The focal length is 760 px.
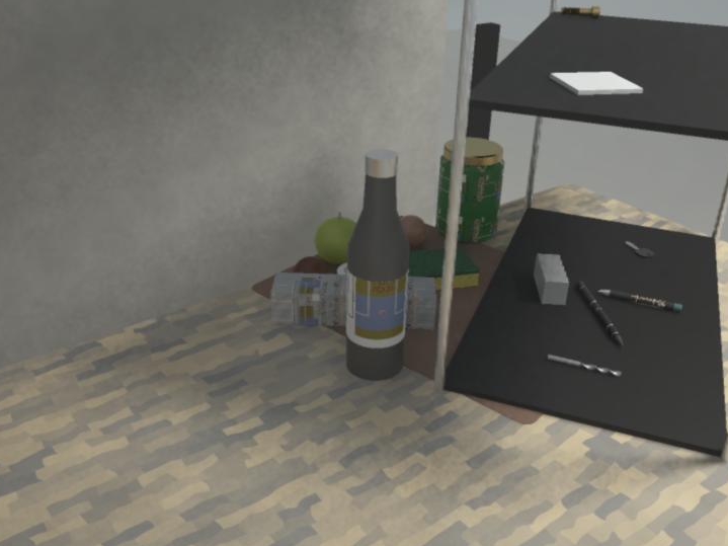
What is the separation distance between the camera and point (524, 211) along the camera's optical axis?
45.76 inches

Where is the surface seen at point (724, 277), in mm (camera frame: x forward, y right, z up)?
(989, 473, -5)

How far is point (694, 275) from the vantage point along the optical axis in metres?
0.977

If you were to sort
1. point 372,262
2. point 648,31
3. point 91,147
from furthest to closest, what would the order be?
point 91,147
point 648,31
point 372,262

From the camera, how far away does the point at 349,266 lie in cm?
73.0

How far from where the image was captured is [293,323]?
0.861 meters

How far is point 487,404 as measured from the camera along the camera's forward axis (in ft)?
2.432

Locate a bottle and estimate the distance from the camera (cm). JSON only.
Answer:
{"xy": [377, 276], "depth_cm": 71.5}

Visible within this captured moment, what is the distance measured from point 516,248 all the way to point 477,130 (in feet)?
5.880

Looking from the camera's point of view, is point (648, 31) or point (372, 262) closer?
point (372, 262)

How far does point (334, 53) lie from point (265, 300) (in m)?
0.560

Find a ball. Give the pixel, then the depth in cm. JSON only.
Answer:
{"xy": [413, 229], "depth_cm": 102.0}

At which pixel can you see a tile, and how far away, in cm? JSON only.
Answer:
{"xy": [595, 83], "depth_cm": 66.3}

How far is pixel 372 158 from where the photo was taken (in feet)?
2.226

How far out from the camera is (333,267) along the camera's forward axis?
3.235ft

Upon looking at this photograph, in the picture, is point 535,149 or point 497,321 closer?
point 497,321

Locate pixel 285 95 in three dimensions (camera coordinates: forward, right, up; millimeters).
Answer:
(1263, -131, 295)

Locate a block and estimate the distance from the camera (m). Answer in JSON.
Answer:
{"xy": [551, 280], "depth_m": 0.889}

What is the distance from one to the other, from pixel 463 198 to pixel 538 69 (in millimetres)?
315

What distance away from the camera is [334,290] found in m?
0.849

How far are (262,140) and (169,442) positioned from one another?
693 millimetres
